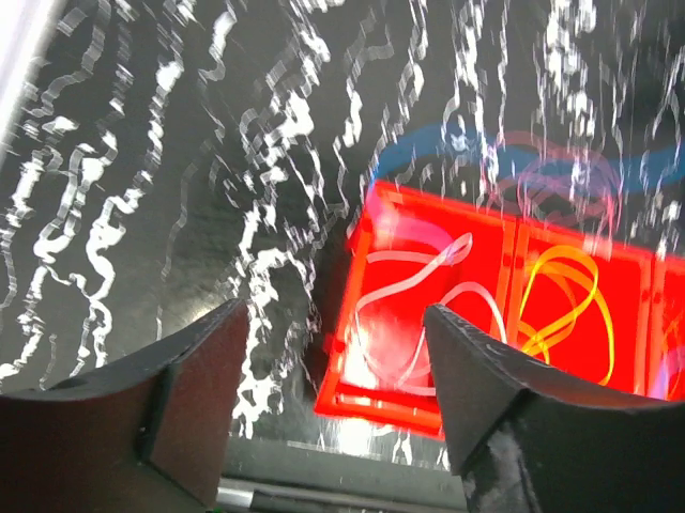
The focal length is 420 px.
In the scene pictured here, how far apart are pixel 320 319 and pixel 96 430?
31.3 centimetres

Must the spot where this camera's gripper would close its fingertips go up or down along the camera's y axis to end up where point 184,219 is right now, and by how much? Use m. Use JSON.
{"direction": "up", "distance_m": 0.055}

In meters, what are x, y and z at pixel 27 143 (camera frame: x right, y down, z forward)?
(-0.273, -0.101, 0.355)

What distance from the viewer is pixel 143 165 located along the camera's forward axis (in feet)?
1.20

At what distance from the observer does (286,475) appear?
35.1cm

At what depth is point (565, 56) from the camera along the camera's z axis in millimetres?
455

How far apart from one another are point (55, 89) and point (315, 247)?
270 mm

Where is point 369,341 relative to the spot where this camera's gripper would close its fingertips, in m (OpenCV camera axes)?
(0.025, 0.052, 0.218)

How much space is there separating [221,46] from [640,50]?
464mm

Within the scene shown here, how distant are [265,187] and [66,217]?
169mm

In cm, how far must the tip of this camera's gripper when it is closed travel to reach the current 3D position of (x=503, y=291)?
20.3

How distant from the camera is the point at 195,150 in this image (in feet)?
1.23

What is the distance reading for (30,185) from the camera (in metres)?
0.35

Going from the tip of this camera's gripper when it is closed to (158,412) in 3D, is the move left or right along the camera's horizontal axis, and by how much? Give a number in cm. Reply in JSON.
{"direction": "left", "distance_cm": 3.1}

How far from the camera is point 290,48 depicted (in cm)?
40.7

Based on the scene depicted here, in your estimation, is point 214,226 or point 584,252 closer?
point 584,252

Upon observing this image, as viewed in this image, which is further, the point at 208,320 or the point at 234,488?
the point at 234,488

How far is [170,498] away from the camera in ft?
0.27

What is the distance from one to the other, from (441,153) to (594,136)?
0.18 meters

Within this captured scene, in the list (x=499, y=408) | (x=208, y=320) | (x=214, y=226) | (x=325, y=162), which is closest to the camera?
(x=499, y=408)

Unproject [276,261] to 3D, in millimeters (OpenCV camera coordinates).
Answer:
(-60, 1, 370)

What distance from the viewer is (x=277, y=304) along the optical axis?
363 mm

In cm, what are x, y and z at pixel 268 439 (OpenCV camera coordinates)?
(-6.3, 14.9, 34.4)

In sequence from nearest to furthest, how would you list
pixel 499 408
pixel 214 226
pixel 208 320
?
pixel 499 408 → pixel 208 320 → pixel 214 226

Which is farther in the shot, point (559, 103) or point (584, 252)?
point (559, 103)

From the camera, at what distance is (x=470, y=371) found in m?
0.10

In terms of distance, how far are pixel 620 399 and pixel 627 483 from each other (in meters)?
0.02
